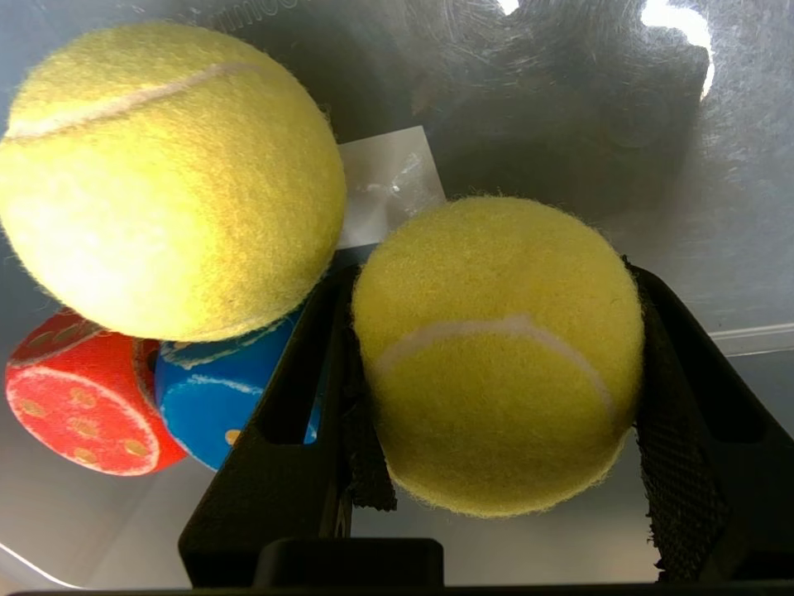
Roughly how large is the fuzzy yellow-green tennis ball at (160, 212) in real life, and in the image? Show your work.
Physical size ≈ 5.9 cm
Edges: (121, 331), (220, 34)
Size in the image = √((220 − 121)² + (331 − 34)²) = 313 px
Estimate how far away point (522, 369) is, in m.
0.09
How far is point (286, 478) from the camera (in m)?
0.08
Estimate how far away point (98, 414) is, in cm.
14.7
